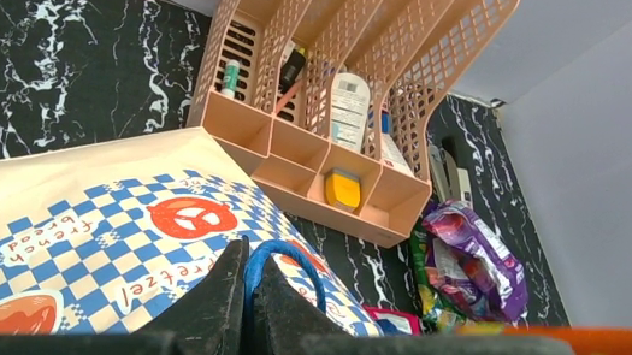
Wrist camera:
What length does the glossy purple packet at (489, 287) have? About 16.9 centimetres
Between the glossy purple packet at (489, 287) and the orange packet at (613, 353), what's the distance? About 35.2 centimetres
Which is at less depth: the orange packet at (613, 353) or the glossy purple packet at (489, 287)? The orange packet
